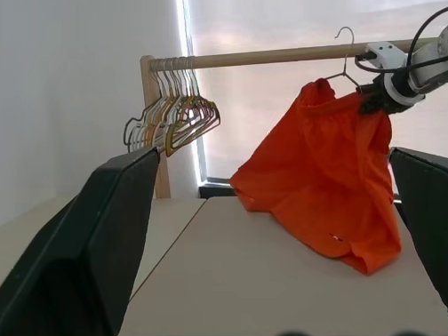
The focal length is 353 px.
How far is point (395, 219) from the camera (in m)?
0.52
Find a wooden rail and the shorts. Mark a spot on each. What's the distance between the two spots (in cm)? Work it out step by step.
Wooden rail: at (268, 58), depth ~ 76.4 cm
Shorts: at (330, 177), depth ~ 65.5 cm
Offset in the image plane ~ 27.1 cm
Depth offset = 76.4 - 65.5 = 10.9 cm
Total distance = sqrt(offset in the image plane**2 + depth offset**2) = sqrt(27.1**2 + 10.9**2) = 29.2 cm
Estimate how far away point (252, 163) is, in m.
0.79
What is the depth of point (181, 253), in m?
0.55
